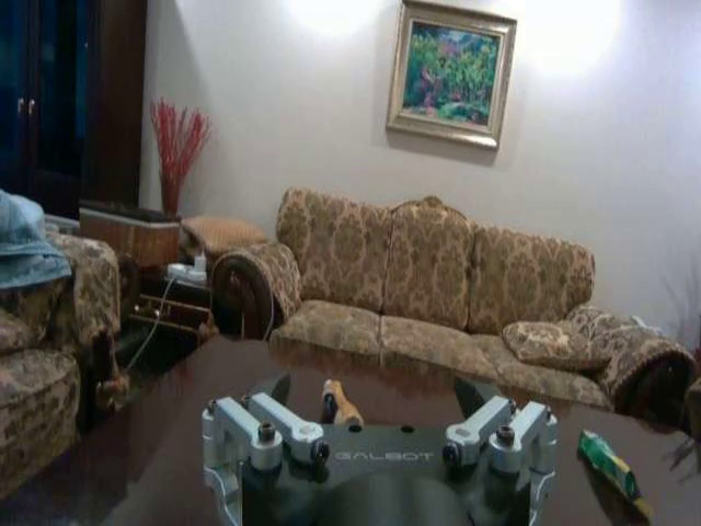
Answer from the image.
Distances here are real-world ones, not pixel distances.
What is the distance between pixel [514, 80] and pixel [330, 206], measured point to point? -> approx. 1.44 m
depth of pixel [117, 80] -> approx. 2.40 m
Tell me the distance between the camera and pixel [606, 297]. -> approx. 2.54 m
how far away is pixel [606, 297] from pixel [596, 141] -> approx. 0.83 m
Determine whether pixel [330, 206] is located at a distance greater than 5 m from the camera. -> no
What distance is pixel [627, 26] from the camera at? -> approx. 2.38 m
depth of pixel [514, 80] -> approx. 2.47 m
